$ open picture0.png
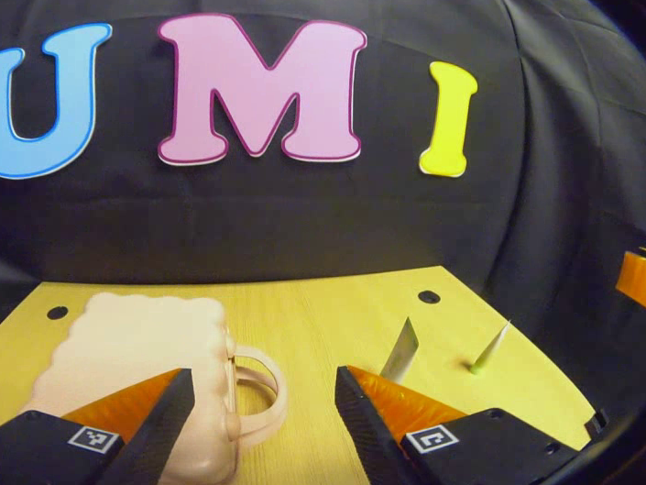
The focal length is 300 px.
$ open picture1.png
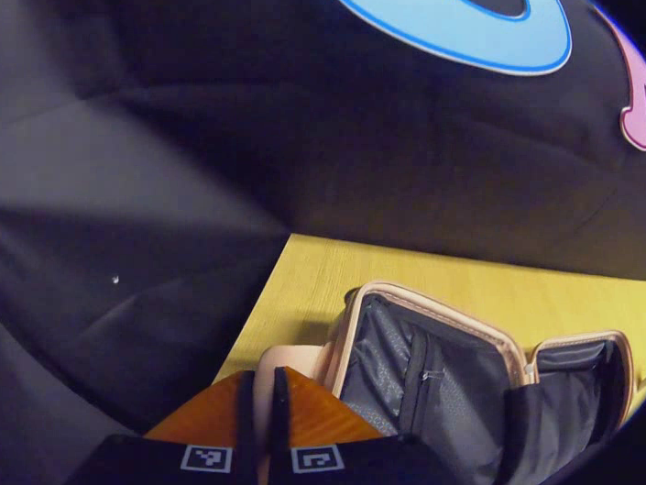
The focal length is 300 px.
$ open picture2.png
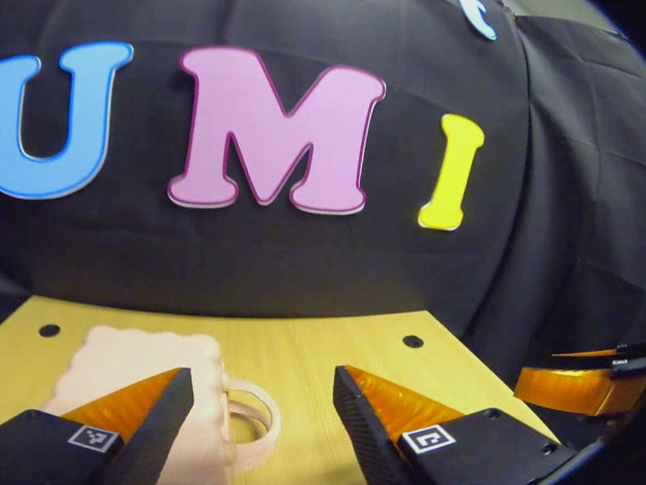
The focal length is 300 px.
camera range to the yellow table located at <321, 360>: 57 centimeters.
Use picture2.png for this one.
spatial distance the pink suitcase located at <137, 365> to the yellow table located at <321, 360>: 38 centimeters.
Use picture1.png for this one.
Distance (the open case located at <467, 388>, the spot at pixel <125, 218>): 43 centimeters.
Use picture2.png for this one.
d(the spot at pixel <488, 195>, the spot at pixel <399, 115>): 36 centimeters.
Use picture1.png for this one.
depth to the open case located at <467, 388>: 23 centimeters.
